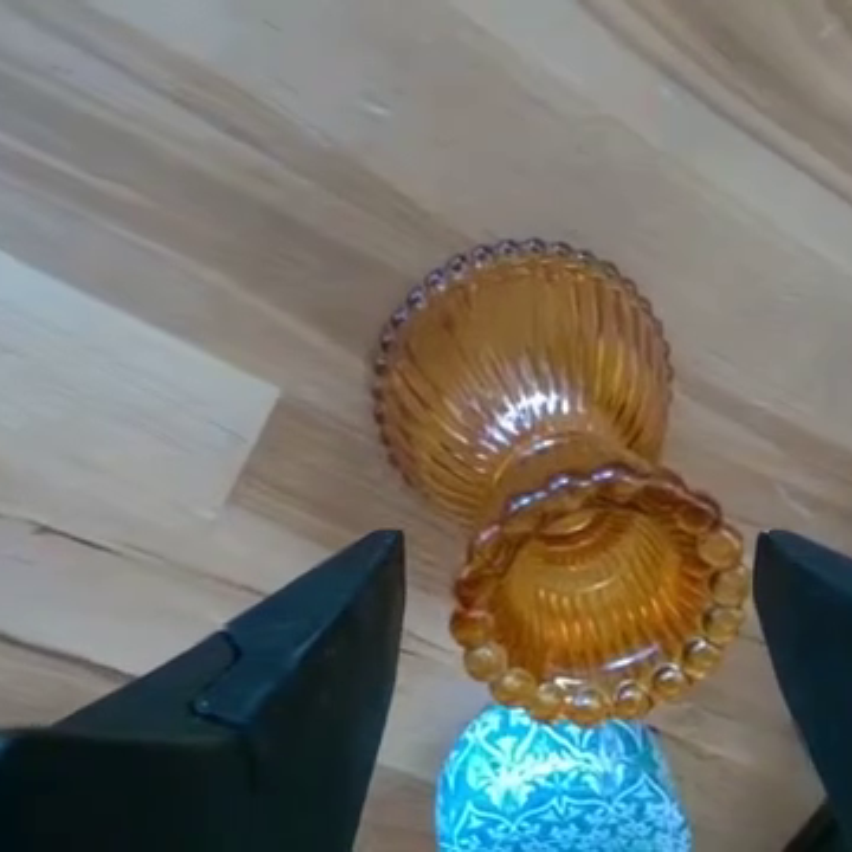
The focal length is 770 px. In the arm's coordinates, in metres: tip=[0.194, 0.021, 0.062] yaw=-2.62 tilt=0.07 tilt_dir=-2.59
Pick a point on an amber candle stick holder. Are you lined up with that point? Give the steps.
Amber candle stick holder: at (524, 375)
Where the gripper would land: (592, 559)
Error right in the picture ≈ -0.006 m
Error up in the picture ≈ 0.013 m
Picture right, in the arm's axes = (cos(yaw), sin(yaw)) = (cos(-2.62), sin(-2.62)) = (-0.867, -0.498)
Picture up, in the arm's axes = (-sin(yaw), cos(yaw)) = (0.498, -0.867)
Move = error right · picture right + error up · picture up = -0.006 · (-0.867, -0.498) + 0.013 · (0.498, -0.867) = (0.012, -0.008) m
Goal = tip + move = (0.194, 0.021) + (0.012, -0.008) = (0.206, 0.013) m
Distance to move = √(0.012² + (-0.008)²) = 0.014 m
Lined up (within 0.02 m)? 0.014 < 0.02, so yes
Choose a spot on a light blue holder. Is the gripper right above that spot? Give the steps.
Light blue holder: at (550, 789)
Where the gripper would land: (592, 559)
Error right in the picture ≈ 0.000 m
Error up in the picture ≈ -0.085 m
Picture right, in the arm's axes = (cos(yaw), sin(yaw)) = (cos(-2.62), sin(-2.62)) = (-0.867, -0.498)
Picture up, in the arm's axes = (-sin(yaw), cos(yaw)) = (0.498, -0.867)
Move = error right · picture right + error up · picture up = 0.000 · (-0.867, -0.498) + (-0.085) · (0.498, -0.867) = (-0.042, 0.074) m
Goal = tip + move = (0.194, 0.021) + (-0.042, 0.074) = (0.152, 0.095) m
Distance to move = √((-0.042)² + 0.074²) = 0.085 m
Lined up (within 0.02 m)? 0.085 ≥ 0.02, so no
